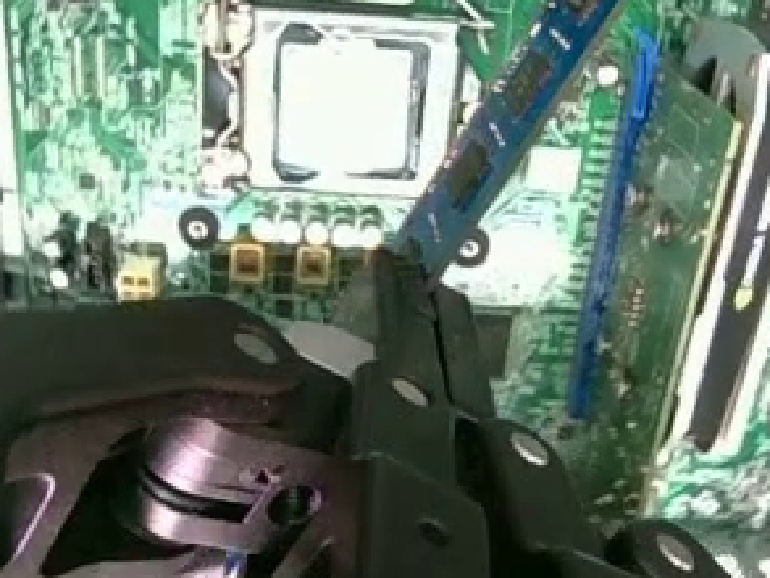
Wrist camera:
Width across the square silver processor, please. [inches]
2.1 inches

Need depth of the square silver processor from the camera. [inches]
10.4 inches

